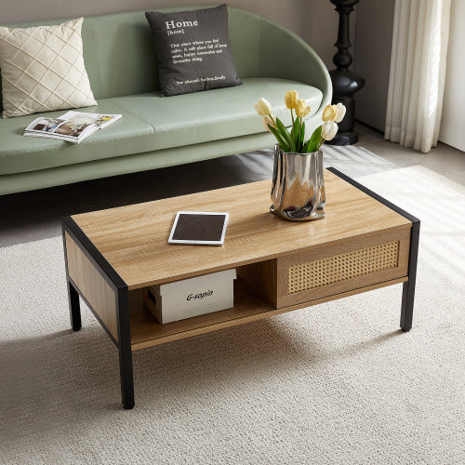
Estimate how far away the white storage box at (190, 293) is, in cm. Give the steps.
Opposite edges: (144, 298), (236, 278)
Physical span ~ 29.7 cm
Apparent span = sqrt((236 - 144)**2 + (298 - 278)**2) = 94 px
Focal length ~ 760 px
Depth = focal length * physical span / apparent span = 760 * 29.7 / 94 = 240.1 cm
